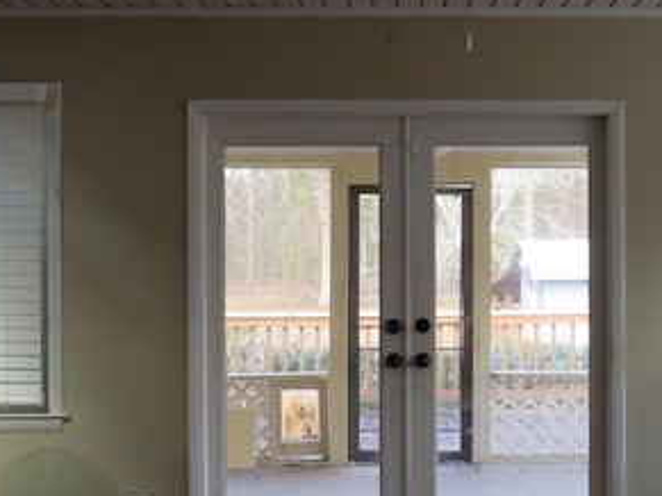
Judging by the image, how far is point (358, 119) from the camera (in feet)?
11.5

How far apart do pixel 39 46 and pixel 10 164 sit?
0.54m

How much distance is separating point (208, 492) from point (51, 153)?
1.67 metres

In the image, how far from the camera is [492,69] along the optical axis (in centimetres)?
340

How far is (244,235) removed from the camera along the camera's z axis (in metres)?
3.61

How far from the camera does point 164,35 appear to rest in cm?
359

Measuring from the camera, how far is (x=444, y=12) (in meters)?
3.41

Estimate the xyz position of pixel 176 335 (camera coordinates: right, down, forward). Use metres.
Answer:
(-0.67, 0.39, 3.58)

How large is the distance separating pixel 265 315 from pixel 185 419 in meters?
0.58

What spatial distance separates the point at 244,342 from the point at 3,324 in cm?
105

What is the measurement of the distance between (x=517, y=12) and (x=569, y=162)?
0.72 metres

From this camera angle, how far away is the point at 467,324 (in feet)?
11.4

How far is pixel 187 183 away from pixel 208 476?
1.32 m

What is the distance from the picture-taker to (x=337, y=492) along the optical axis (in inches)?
141

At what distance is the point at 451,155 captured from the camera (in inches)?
137

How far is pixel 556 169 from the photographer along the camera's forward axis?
3.44 meters

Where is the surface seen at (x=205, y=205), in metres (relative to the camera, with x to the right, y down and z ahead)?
(-0.54, -0.19, 3.56)

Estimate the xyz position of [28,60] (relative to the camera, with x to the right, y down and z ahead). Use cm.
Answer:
(-132, -84, 366)
